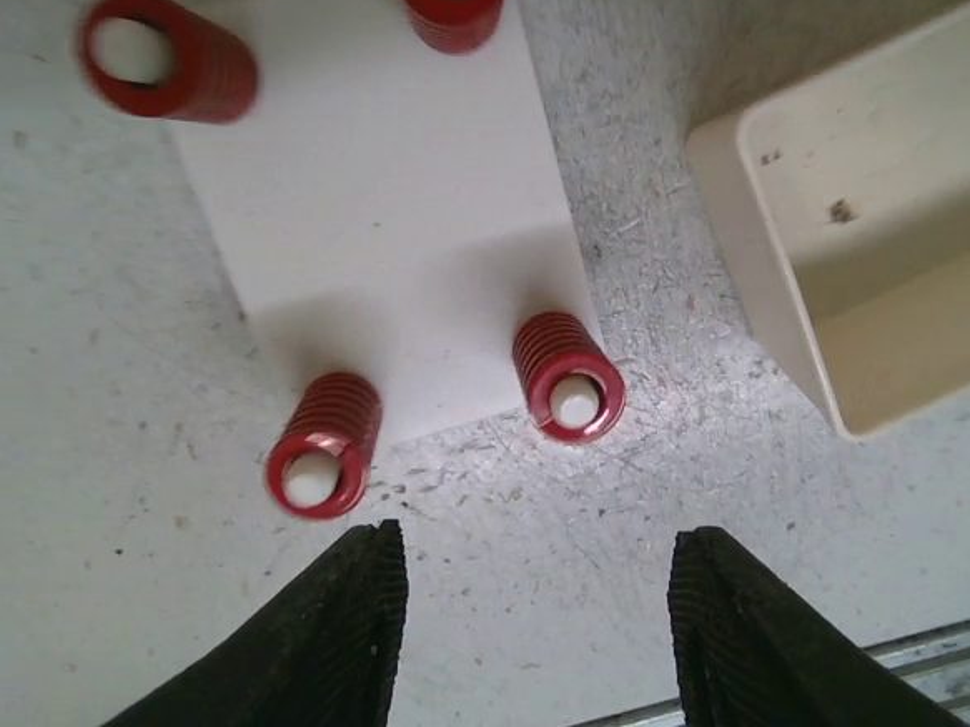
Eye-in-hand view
Q: Does the TCP fall short of the large red spring at [336, 420] after 2 inches along its heading? Answer yes or no.
A: Yes
Q: To get the tool pointing straight at the white base plate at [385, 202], which way do I go and by how much in inches?
A: Left by 2.2 inches, then up by 0.7 inches
